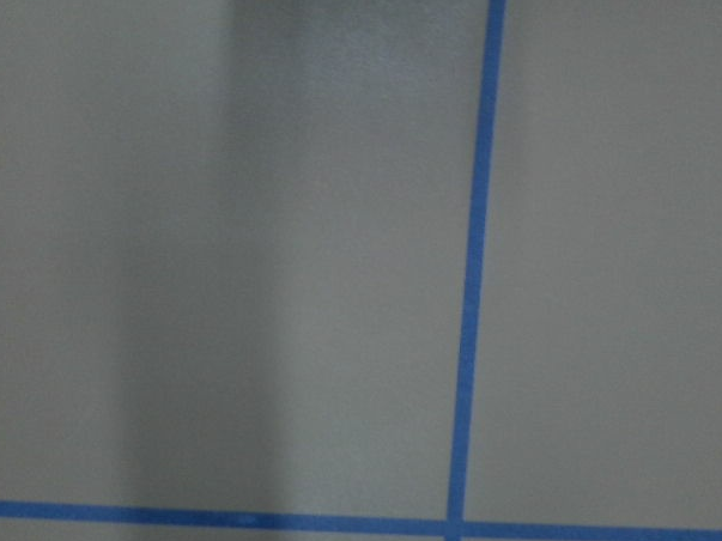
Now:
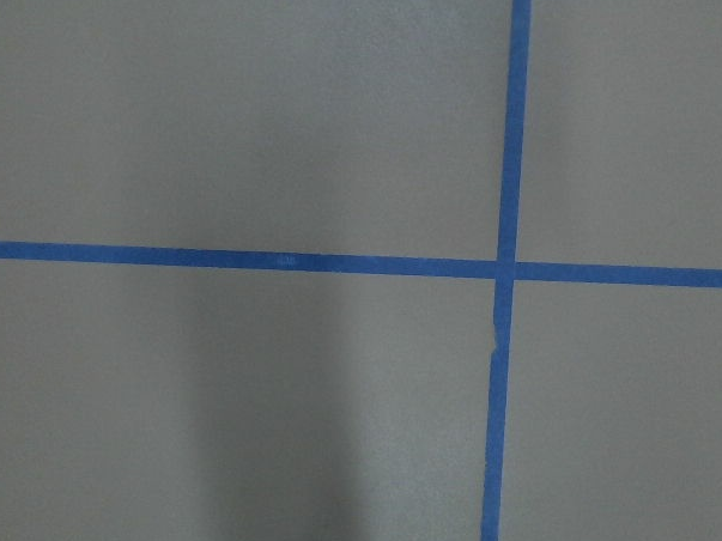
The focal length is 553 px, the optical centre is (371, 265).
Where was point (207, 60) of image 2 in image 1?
[173, 327]
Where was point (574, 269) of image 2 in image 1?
[516, 528]
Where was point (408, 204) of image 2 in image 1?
[363, 466]
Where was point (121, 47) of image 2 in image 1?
[87, 311]
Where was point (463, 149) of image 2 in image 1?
[416, 415]
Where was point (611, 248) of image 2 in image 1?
[549, 508]
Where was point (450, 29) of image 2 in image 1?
[405, 305]
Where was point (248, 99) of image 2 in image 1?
[211, 365]
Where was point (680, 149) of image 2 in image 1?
[611, 418]
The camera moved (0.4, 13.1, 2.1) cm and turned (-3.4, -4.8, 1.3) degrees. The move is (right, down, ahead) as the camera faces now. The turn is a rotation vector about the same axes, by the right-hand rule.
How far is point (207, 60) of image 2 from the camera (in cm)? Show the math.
Match in image 1: (173, 327)
Lens distortion: small
Without the rotation = (173, 327) rotated by (3.4, 4.8, -1.3) degrees = (226, 297)
Parallax in y = 297 - 60 = 237 px
Pixels from centre = 297 - 265 = 32 px
Depth = (focal length · move down - pixels from centre · move ahead) / parallax = (553 · 13.1 - 32 · 2.1) / 237 = (7244.3 - 67.2) / 237 = 7177.1 / 237 = 30.3 cm
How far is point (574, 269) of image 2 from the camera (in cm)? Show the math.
Match in image 1: (516, 528)
Lens distortion: small
Without the rotation = (516, 528) rotated by (3.4, 4.8, -1.3) degrees = (568, 491)
Parallax in y = 491 - 269 = 222 px
Pixels from centre = 491 - 265 = 226 px
Depth = (focal length · move down - pixels from centre · move ahead) / parallax = (553 · 13.1 - 226 · 2.1) / 222 = (7244.3 - 474.6) / 222 = 6769.7 / 222 = 30.5 cm
